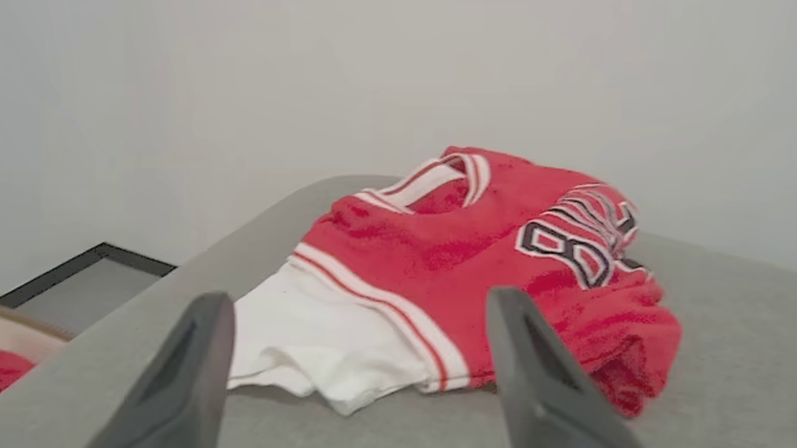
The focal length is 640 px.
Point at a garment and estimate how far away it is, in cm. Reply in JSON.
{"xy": [364, 321], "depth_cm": 34.2}
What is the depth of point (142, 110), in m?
0.94
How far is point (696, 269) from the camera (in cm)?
45.2
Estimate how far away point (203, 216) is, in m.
0.98
